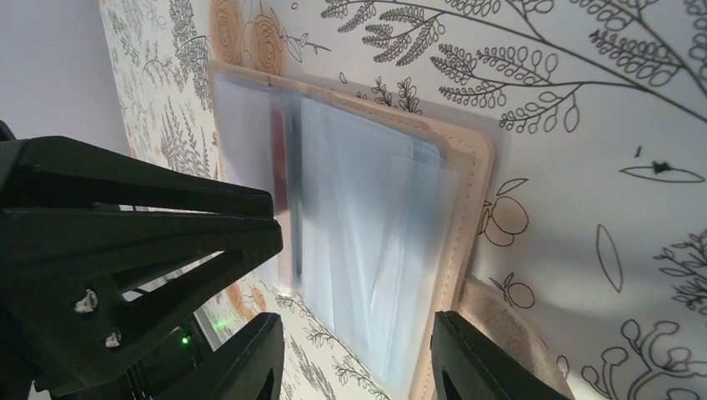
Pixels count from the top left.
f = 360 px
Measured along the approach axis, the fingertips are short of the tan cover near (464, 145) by 1.5 cm.
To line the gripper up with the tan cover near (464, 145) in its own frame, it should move 2.5 cm right and 4.6 cm up.
